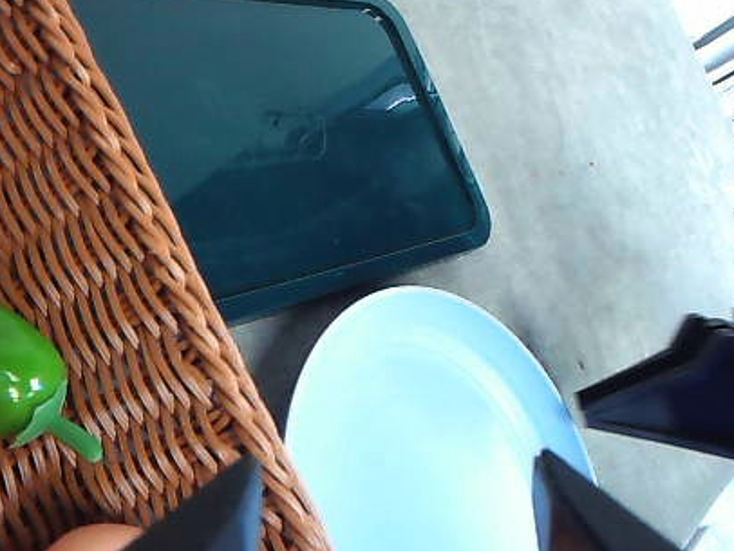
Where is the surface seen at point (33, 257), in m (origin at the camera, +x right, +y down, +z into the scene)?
(-0.101, -0.006, 0.257)

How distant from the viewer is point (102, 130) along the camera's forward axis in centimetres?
24.8

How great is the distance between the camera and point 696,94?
87.5cm

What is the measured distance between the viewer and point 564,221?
56.1cm

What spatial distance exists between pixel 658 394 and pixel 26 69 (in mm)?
300

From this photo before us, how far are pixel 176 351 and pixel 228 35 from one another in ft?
0.650

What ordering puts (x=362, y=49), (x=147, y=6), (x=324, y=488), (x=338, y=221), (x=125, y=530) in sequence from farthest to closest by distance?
(x=362, y=49)
(x=338, y=221)
(x=147, y=6)
(x=324, y=488)
(x=125, y=530)

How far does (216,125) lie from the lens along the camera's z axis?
0.363 m

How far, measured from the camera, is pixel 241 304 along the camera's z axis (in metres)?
0.332

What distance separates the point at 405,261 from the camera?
41.4 centimetres

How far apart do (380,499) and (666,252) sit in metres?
0.404

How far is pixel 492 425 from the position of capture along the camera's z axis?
1.378 feet

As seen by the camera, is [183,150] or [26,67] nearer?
[26,67]

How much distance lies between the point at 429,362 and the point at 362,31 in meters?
0.199

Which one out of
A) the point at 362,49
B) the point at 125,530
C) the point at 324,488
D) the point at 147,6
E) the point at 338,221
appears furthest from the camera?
the point at 362,49

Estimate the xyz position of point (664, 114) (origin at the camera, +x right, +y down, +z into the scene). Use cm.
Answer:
(28.7, -15.5, 78.1)

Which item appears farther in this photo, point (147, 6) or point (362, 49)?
point (362, 49)

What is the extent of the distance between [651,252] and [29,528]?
20.26 inches

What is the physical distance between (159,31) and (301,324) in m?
0.140

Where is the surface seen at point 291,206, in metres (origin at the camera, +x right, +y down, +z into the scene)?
(-0.034, -0.031, 0.376)

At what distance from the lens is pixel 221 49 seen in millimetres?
384

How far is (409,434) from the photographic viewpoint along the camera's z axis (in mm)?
378
